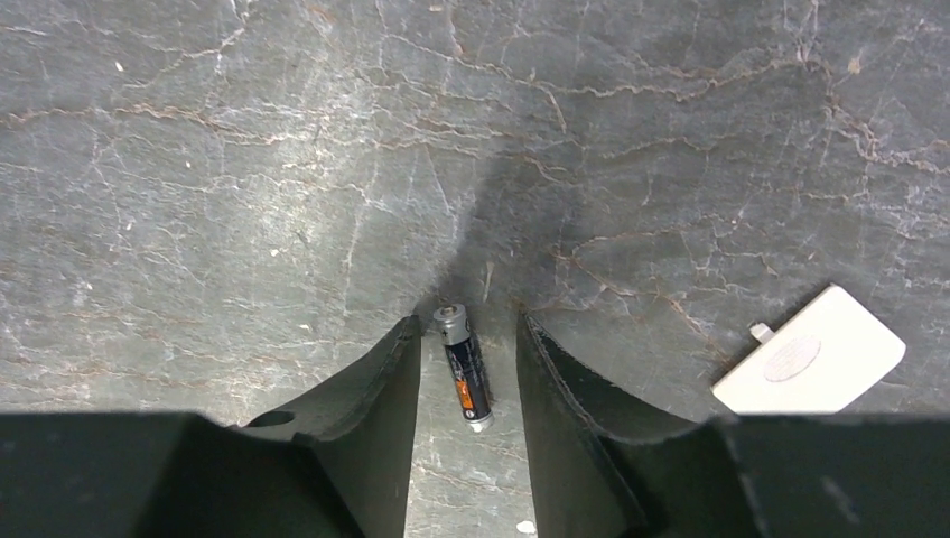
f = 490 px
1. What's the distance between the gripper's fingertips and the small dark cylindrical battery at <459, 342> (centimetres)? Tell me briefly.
Measured from the fingertips, the small dark cylindrical battery at <459, 342> is 0.6 cm away.
